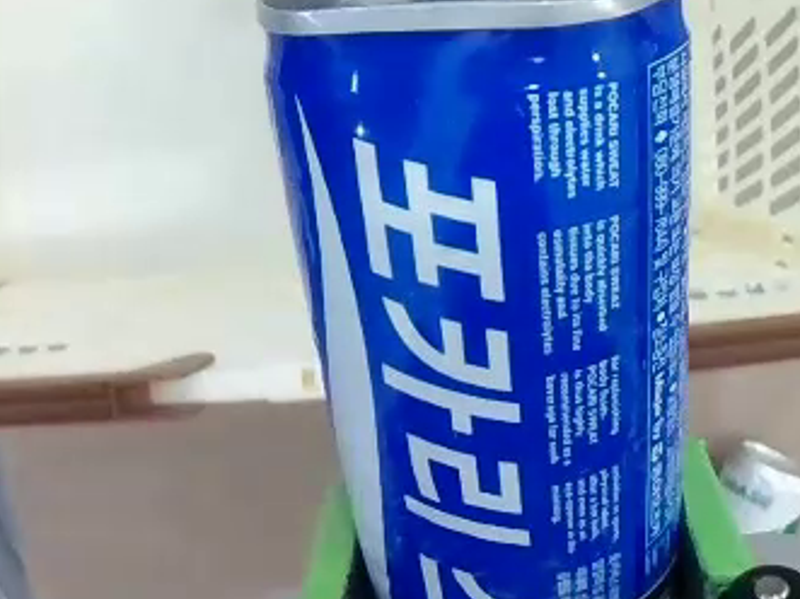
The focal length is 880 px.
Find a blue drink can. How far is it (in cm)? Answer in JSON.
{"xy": [482, 107], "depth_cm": 8.2}
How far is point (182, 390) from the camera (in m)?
0.227
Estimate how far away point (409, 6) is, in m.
0.080
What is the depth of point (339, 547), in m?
0.119
